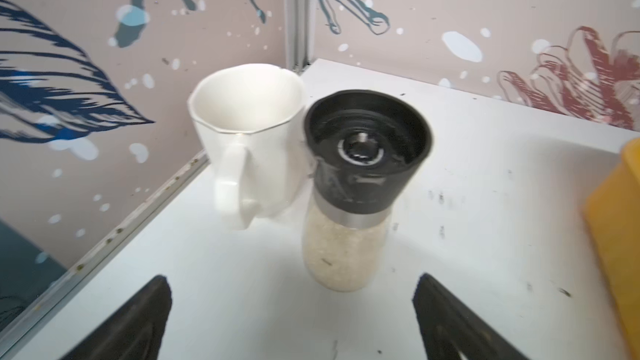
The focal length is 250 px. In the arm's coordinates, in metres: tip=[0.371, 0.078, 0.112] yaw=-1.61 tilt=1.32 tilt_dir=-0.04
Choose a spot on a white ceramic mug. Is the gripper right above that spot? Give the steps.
White ceramic mug: at (245, 104)
Going straight down, the gripper lands at: (289, 355)
Offset right in the picture ≈ -0.036 m
Offset up in the picture ≈ 0.150 m
Picture right, in the arm's axes = (cos(yaw), sin(yaw)) = (cos(-1.61), sin(-1.61)) = (-0.039, -0.999)
Picture up, in the arm's axes = (-sin(yaw), cos(yaw)) = (0.999, -0.039)
Move = offset right · picture right + offset up · picture up = -0.036 · (-0.039, -0.999) + 0.150 · (0.999, -0.039) = (0.151, 0.030) m
New position = tip + move = (0.371, 0.078) + (0.151, 0.030) = (0.522, 0.108) m
Length of the move = √(0.151² + 0.030²) = 0.154 m
Lined up (within 0.02 m)? 0.154 ≥ 0.02, so no
